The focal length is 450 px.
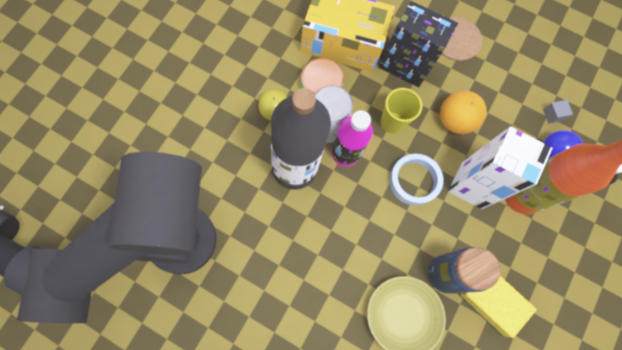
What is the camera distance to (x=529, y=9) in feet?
3.355

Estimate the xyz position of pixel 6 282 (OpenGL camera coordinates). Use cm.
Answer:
(-46.0, -16.3, -65.2)

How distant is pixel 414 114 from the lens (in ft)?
2.836

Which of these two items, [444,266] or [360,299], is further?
[360,299]

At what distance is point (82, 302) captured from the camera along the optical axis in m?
0.661

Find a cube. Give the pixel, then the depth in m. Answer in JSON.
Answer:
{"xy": [558, 111], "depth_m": 0.924}

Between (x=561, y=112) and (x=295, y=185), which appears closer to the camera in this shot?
(x=295, y=185)

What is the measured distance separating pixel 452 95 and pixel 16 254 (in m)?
0.805

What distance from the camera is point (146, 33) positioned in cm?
94.1

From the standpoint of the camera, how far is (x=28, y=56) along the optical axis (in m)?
0.907

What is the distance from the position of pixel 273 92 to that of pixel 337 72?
0.139 metres

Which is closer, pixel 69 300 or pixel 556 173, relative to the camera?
pixel 69 300

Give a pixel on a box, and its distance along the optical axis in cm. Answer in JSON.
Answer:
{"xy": [345, 28], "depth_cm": 87.0}

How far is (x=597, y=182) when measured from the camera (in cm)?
70.1

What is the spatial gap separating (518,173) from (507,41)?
1.351 ft

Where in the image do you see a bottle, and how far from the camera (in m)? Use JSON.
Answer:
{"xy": [298, 138], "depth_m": 0.634}

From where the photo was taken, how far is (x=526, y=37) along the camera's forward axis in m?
1.003

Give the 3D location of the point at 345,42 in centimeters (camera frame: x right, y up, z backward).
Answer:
(6.6, 25.4, -88.0)

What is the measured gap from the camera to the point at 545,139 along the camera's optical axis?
905 millimetres

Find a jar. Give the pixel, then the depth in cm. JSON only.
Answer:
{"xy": [464, 271], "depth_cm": 71.4}

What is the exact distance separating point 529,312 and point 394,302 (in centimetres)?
22.6
